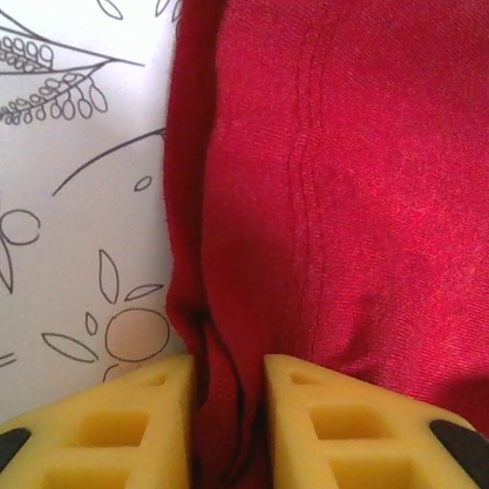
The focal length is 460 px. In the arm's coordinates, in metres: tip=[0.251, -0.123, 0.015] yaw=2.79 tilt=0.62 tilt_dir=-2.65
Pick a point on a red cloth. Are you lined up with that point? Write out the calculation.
Red cloth: pixel (379, 137)
Spot straight below the gripper: (229, 375)
Error right in the picture ≈ 0.035 m
Error up in the picture ≈ 0.049 m
Picture right, in the arm's axes = (cos(yaw), sin(yaw)) = (cos(2.79), sin(2.79)) = (-0.939, 0.344)
Picture up, in the arm's axes = (-sin(yaw), cos(yaw)) = (-0.344, -0.939)
Move = error right × picture right + error up × picture up = 0.035 × (-0.939, 0.344) + 0.049 × (-0.344, -0.939) = (-0.050, -0.034) m
Goal = tip + move = (0.251, -0.123) + (-0.050, -0.034) = (0.201, -0.157) m
Distance to move = √((-0.050)² + (-0.034)²) = 0.060 m
Lined up (within 0.02 m)? 0.060 ≥ 0.02, so no
